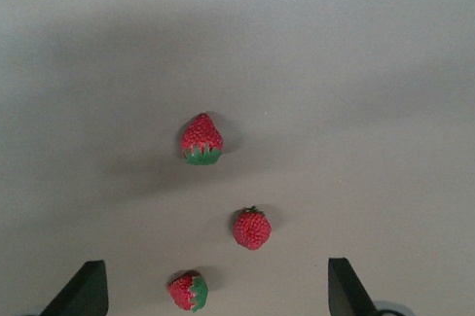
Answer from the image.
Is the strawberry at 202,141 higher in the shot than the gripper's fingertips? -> Yes.
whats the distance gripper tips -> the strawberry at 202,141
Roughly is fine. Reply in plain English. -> From the end effector fingertips to the strawberry at 202,141 it is 14 centimeters.
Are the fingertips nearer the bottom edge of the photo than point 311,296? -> No.
